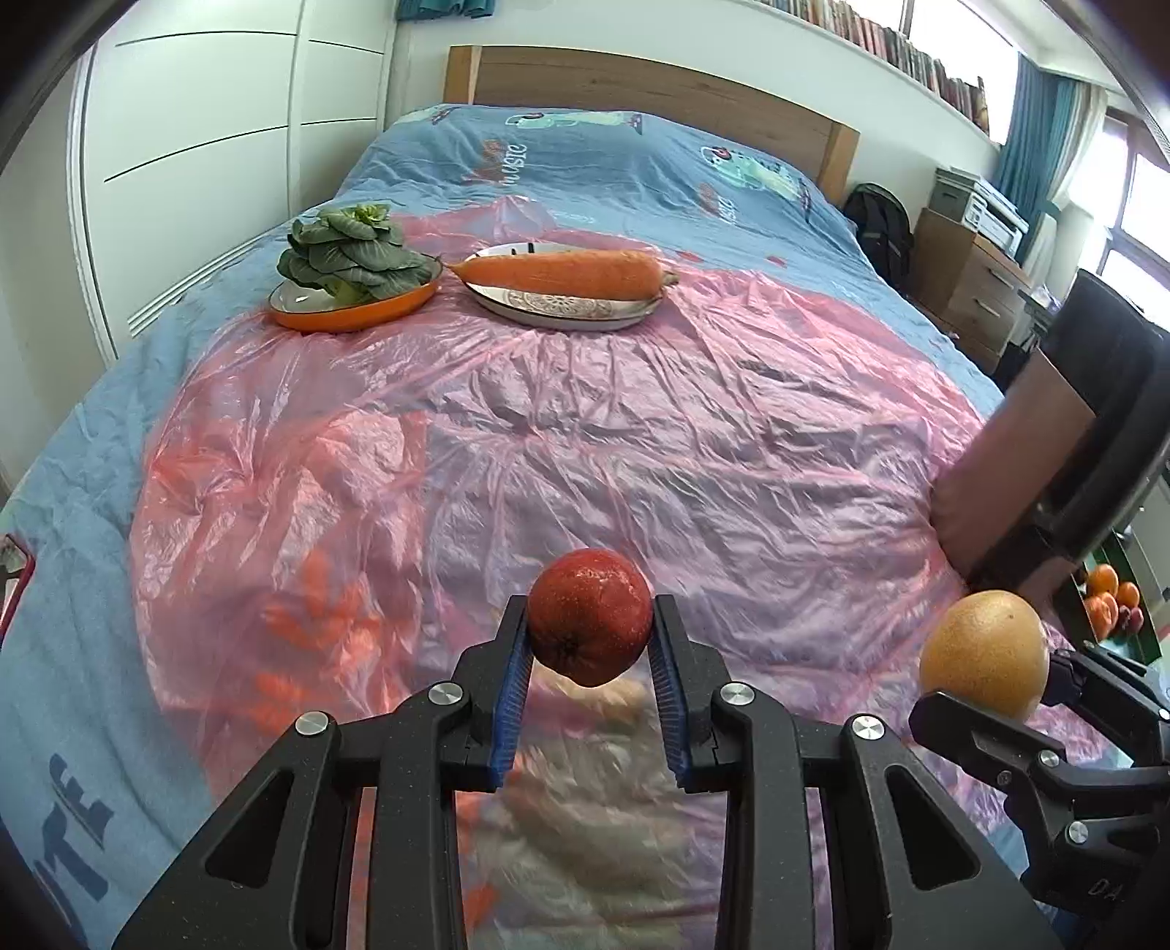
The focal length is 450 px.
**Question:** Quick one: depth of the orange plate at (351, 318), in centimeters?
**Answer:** 30.1cm

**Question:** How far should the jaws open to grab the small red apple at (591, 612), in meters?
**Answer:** 0.031m

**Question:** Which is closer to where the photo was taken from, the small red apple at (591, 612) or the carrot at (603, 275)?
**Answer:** the small red apple

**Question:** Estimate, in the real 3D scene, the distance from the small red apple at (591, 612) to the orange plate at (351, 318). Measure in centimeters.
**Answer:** 32.2cm

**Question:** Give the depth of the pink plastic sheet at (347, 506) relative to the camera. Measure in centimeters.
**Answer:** 18.0cm

